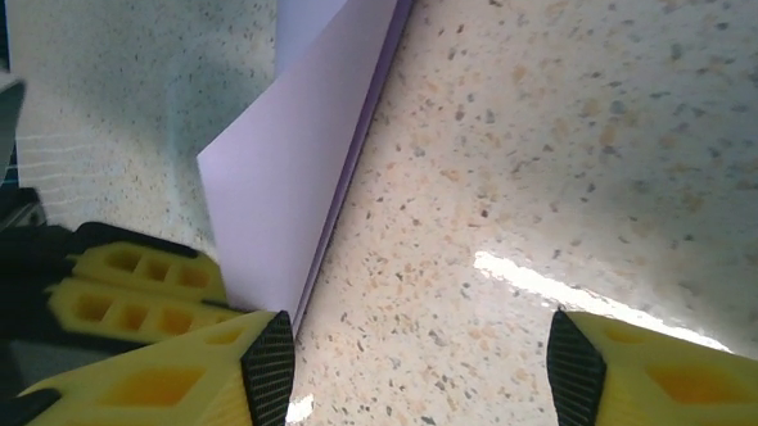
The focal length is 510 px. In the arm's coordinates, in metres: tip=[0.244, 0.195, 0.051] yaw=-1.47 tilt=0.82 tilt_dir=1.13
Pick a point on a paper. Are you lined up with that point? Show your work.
Paper: pixel (275, 173)
Spot straight below the gripper: (538, 278)
Error right in the image: about -0.063 m
Error up in the image: about 0.024 m
Image right, in the arm's axes = (cos(yaw), sin(yaw)) = (cos(-1.47), sin(-1.47)) = (0.101, -0.995)
Image up, in the arm's axes = (-sin(yaw), cos(yaw)) = (0.995, 0.101)
Move = error right * image right + error up * image up = -0.063 * (0.101, -0.995) + 0.024 * (0.995, 0.101) = (0.018, 0.065) m
New position = tip + move = (0.244, 0.195) + (0.018, 0.065) = (0.262, 0.260) m
Length of the move = sqrt(0.018^2 + 0.065^2) = 0.067 m
Lined up (within 0.02 m)? 0.067 >= 0.02, so no
